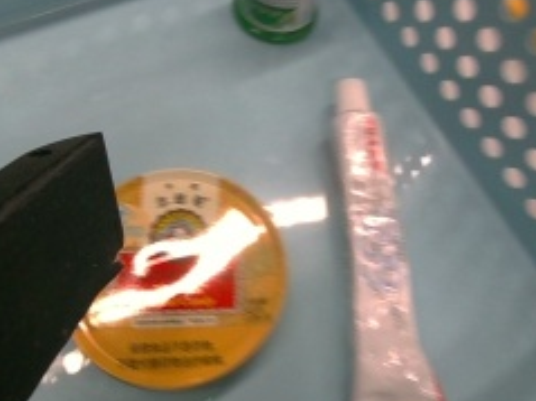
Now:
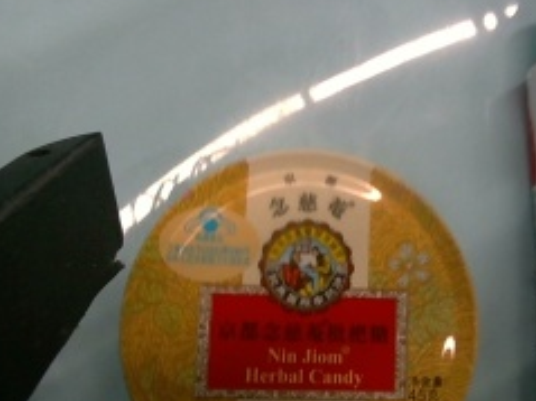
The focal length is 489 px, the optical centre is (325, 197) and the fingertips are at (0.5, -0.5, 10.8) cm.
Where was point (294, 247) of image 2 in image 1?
[171, 224]
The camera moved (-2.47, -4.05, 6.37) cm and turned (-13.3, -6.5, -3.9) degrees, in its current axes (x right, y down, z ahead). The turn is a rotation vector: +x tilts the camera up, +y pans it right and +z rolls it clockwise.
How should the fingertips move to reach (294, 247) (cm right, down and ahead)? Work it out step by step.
Match in image 1: (171, 224)
Lens distortion: small
With the camera's turn undone = (171, 224) rotated by (13.3, 6.5, 3.9) degrees = (231, 102)
Disparity in y = 102 - 247 = -145 px
Pixels from centre = 102 - 197 = -95 px
Depth = (focal length × move down - pixels from centre × move ahead) / disparity = (489 × (-4.05) - (-95) × 6.37) / (-145) = (-1980.45 - (-605.15)) / (-145) = -1375.3 / (-145) = 9.5 cm
Right of the camera = (x - centre x) × depth / focal length = (294 - 325) × 9.5 / 489 = -0.6 cm
Down from the camera = (y - centre y) × depth / focal length = (247 - 197) × 9.5 / 489 = 1.0 cm
Offset = (right, down, depth) - fingertips = (-0.6, 1.0, 9.5) - (0.5, -0.5, 10.8) = (-1.1, 1.5, -1.3) cm
Is that point where the fingertips would close? maybe
